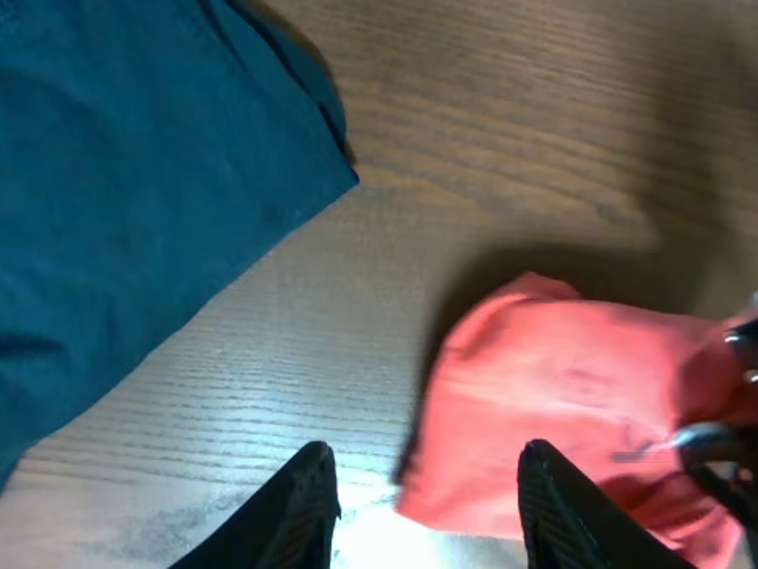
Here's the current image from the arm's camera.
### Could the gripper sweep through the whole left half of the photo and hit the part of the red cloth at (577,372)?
no

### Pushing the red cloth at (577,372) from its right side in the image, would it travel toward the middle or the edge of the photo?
the middle

